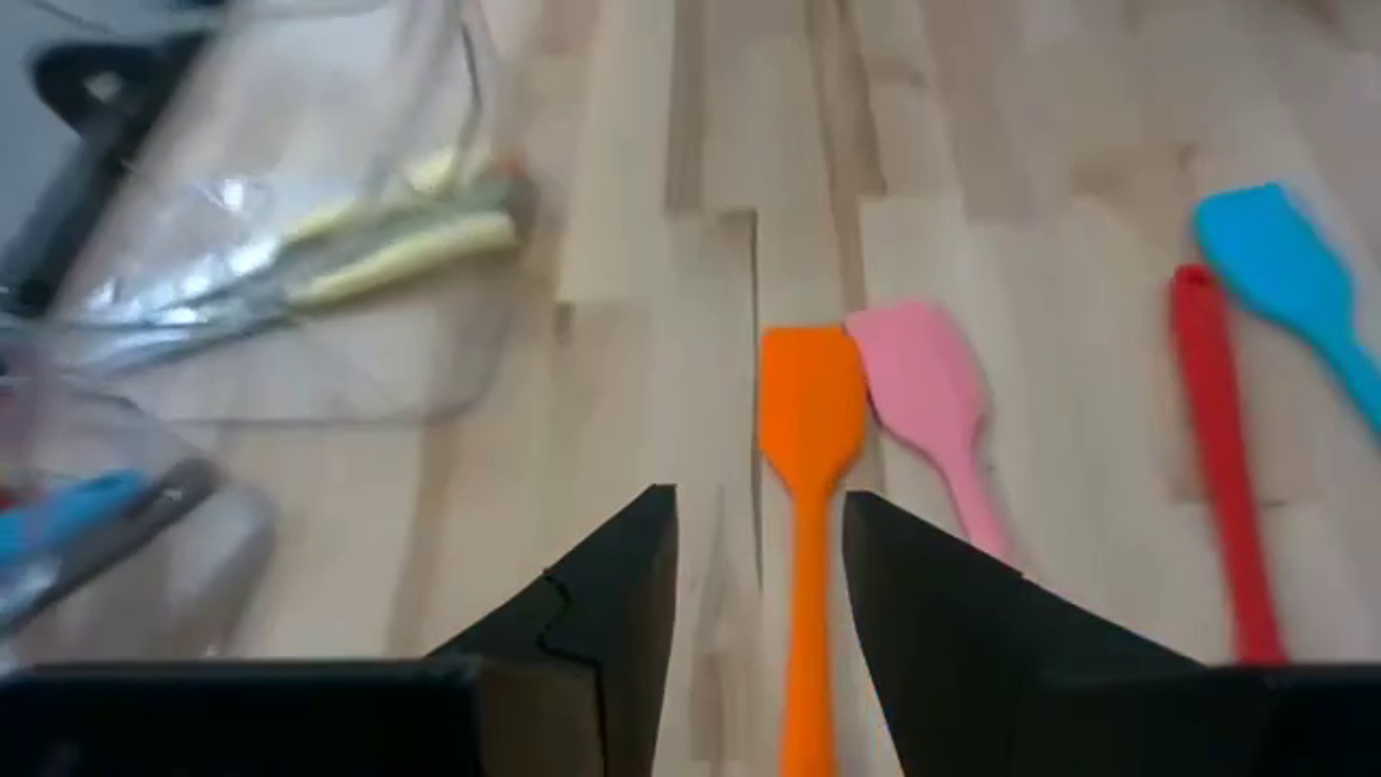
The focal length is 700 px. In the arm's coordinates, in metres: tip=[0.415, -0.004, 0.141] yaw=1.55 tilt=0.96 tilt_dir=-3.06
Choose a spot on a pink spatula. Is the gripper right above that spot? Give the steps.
Pink spatula: pixel (918, 389)
Where the gripper would land: (793, 690)
Error right in the image: about 0.054 m
Error up in the image: about 0.100 m
Image right, in the arm's axes = (cos(yaw), sin(yaw)) = (cos(1.55), sin(1.55)) = (0.021, 1.000)
Image up, in the arm's axes = (-sin(yaw), cos(yaw)) = (-1.000, 0.021)
Move = error right * image right + error up * image up = 0.054 * (0.021, 1.000) + 0.100 * (-1.000, 0.021) = (-0.099, 0.056) m
Goal = tip + move = (0.415, -0.004) + (-0.099, 0.056) = (0.316, 0.052) m
Distance to move = sqrt((-0.099)^2 + 0.056^2) = 0.114 m
Lined up (within 0.02 m)? 0.114 >= 0.02, so no
